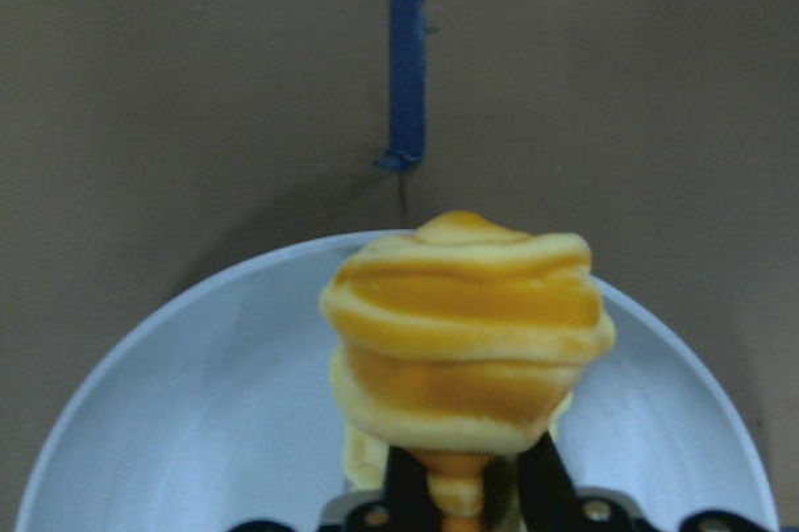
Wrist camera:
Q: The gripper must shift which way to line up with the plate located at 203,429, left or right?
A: Left.
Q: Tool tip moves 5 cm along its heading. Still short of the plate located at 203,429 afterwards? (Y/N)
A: N.
